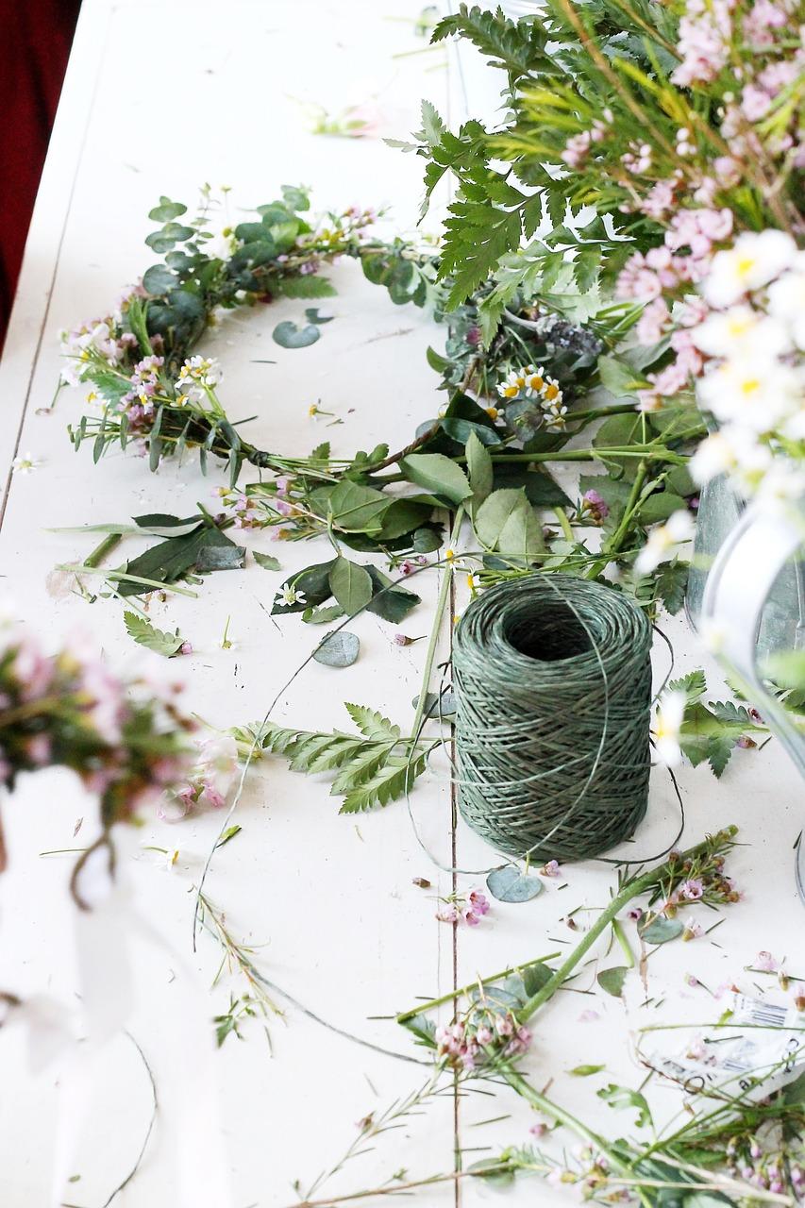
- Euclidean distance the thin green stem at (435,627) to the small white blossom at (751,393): 347 mm
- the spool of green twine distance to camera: 798 mm
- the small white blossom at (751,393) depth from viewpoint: 628 mm
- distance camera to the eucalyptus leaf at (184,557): 1000 mm
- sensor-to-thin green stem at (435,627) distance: 952 mm
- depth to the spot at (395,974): 815 mm
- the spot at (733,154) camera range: 678 mm
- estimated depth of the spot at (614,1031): 793 mm
